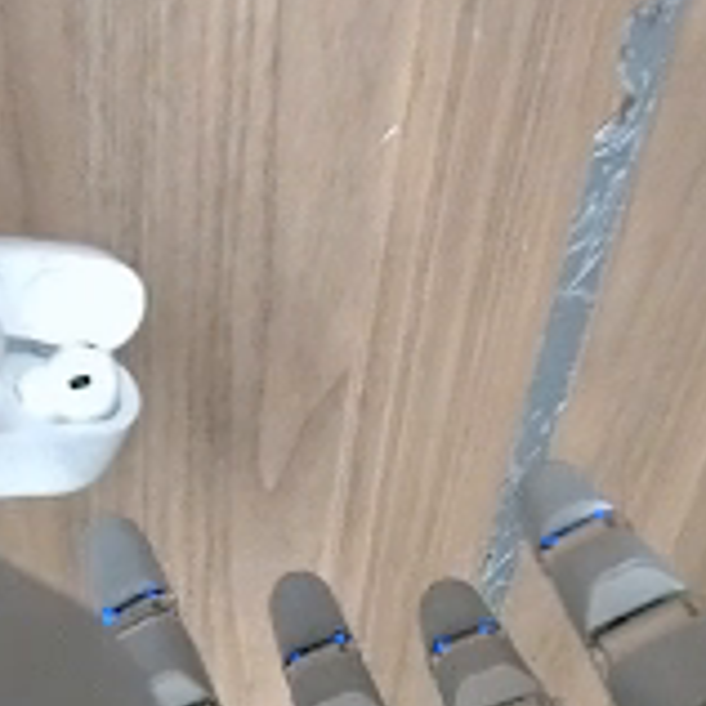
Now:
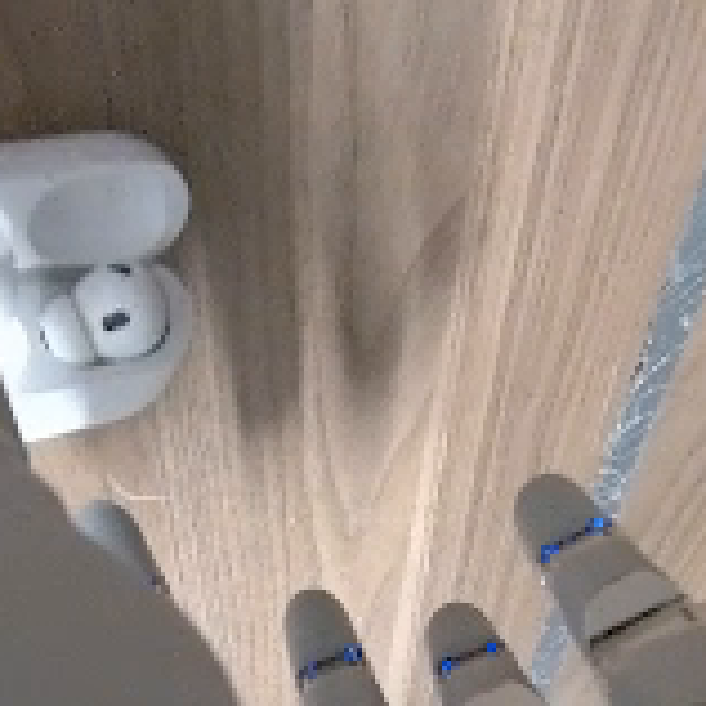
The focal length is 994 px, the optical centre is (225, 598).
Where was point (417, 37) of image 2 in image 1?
[317, 230]
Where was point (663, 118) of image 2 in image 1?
[497, 336]
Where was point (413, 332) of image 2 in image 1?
[307, 485]
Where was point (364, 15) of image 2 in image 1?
[279, 204]
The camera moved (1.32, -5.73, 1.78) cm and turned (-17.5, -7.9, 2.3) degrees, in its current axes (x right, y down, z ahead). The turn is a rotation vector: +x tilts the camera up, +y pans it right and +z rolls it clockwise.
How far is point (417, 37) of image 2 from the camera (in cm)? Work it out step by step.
Match in image 1: (317, 230)
Lens distortion: small, but non-square pixels can throw off triangulation
Depth by eye ≈ 18.3 cm
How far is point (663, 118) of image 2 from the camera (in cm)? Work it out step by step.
Match in image 1: (497, 336)
Lens distortion: small, but non-square pixels can throw off triangulation
Depth by eye ≈ 22.5 cm
